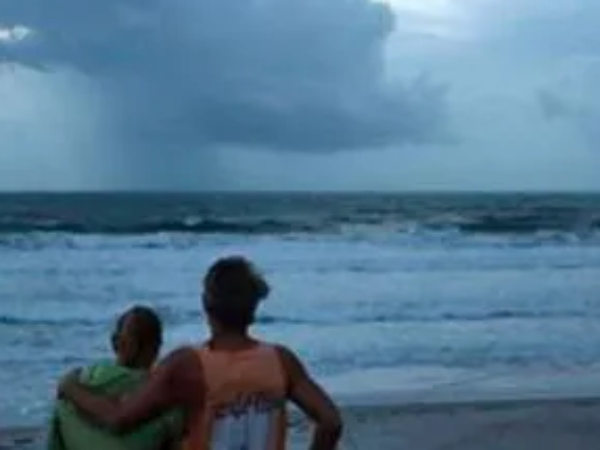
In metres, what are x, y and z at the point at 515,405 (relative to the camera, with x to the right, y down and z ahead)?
(2.36, 1.97, 18.66)

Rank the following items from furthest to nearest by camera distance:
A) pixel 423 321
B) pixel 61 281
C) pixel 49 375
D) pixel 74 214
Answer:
pixel 74 214
pixel 61 281
pixel 423 321
pixel 49 375

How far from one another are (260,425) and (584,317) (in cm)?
2644

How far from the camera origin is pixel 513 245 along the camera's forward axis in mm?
50440

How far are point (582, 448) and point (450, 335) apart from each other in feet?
38.6

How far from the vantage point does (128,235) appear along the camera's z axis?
175 feet

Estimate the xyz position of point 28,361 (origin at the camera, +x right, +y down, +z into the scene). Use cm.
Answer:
(-377, 189, 2326)

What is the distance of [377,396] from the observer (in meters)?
19.8

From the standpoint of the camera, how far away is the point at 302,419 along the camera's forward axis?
1605 cm

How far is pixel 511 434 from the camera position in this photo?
16.1 m

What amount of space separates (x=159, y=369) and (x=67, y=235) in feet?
153

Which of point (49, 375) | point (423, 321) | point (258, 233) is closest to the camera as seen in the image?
point (49, 375)

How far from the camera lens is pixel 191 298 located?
33.4 metres

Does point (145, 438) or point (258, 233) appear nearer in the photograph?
point (145, 438)

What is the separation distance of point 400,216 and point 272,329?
45035 millimetres

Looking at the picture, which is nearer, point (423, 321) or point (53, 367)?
point (53, 367)

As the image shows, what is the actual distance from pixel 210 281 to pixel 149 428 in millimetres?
499

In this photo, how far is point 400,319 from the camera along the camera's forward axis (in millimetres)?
29772

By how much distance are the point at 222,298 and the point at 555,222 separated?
60267 mm

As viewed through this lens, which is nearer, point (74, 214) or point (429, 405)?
point (429, 405)

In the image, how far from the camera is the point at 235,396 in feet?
14.5

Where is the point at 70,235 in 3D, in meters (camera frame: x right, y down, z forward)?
(-6.96, 0.32, 50.74)

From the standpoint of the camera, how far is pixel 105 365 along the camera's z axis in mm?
4800
